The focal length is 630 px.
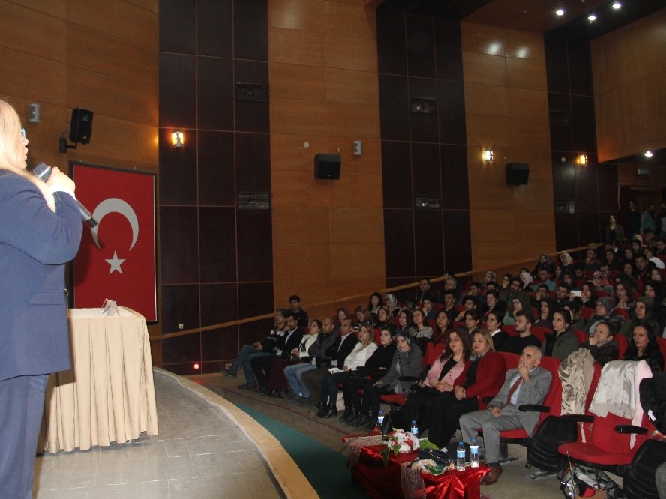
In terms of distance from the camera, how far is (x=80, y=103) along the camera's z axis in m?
8.60

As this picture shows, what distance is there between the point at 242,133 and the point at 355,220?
2.46 m

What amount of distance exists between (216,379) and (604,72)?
393 inches

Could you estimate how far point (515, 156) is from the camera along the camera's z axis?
1243cm

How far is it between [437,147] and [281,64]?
3.29 m

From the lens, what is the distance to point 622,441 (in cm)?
403

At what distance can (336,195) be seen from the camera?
10949 millimetres

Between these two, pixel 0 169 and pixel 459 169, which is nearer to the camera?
pixel 0 169

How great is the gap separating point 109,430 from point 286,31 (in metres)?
8.77

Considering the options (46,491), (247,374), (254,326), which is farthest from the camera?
(254,326)

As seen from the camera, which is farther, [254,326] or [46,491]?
[254,326]

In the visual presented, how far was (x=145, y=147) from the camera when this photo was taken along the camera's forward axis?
9.52 metres

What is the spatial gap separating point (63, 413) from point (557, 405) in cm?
334

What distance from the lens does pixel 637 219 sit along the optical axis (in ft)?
40.3

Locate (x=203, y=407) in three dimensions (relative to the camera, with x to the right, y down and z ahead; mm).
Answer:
(-980, 1200, 4723)

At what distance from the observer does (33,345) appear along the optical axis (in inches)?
51.9

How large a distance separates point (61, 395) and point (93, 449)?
374mm

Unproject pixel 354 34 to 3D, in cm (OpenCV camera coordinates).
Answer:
(38, -388, 1128)

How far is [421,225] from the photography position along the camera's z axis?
11.6 metres

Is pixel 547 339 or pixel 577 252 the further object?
pixel 577 252

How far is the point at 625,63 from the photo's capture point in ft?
41.4

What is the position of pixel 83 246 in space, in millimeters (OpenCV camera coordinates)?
(-3477, -48, 8665)

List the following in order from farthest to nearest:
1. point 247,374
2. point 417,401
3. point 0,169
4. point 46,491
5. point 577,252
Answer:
point 577,252 → point 247,374 → point 417,401 → point 46,491 → point 0,169
